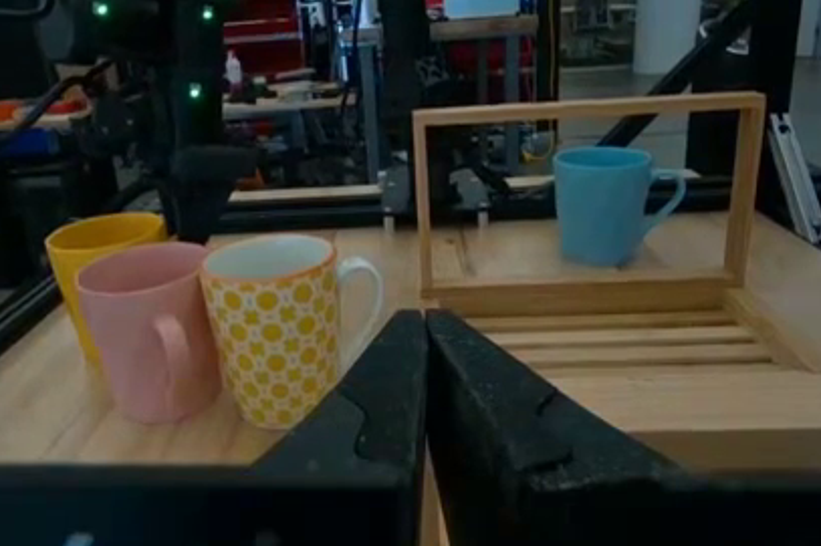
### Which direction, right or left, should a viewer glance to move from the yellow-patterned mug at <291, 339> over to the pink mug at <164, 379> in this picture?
left

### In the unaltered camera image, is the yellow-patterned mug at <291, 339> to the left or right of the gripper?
left

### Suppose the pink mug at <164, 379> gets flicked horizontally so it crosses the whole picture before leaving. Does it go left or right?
right

